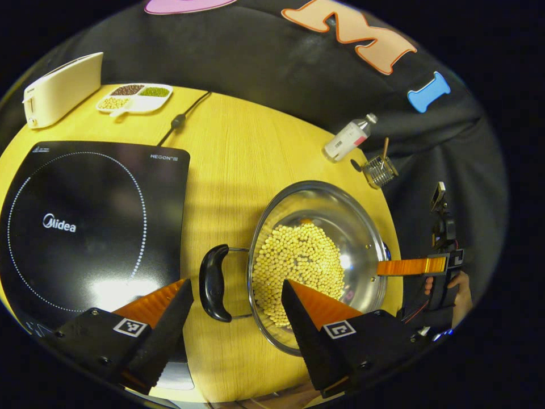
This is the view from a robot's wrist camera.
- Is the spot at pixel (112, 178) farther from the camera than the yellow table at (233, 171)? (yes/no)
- No.
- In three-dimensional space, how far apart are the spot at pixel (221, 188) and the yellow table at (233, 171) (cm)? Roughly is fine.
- 5 centimeters.
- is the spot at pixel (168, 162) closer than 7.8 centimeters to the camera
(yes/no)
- No.
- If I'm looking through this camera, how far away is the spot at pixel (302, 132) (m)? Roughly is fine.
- 0.48 meters.
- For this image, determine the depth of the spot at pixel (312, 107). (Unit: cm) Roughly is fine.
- 47 centimeters.
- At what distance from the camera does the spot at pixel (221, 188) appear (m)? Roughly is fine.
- 0.26 meters.
